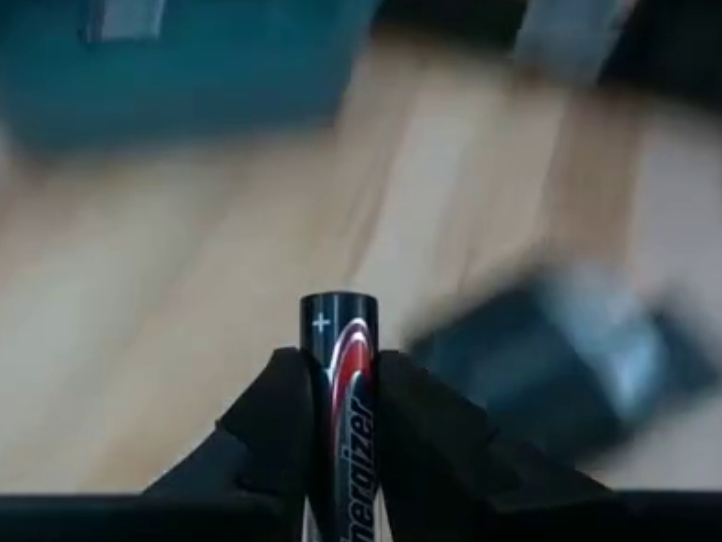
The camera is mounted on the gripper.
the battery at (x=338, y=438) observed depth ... 0.090 metres.
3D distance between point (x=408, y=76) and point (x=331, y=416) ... 0.296 metres.
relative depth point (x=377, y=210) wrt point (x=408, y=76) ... -0.066 metres.
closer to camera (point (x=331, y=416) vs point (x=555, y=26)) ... Point (x=331, y=416).
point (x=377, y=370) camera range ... 0.096 metres.
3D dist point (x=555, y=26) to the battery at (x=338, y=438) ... 0.336 metres.
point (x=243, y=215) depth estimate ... 0.273 metres.
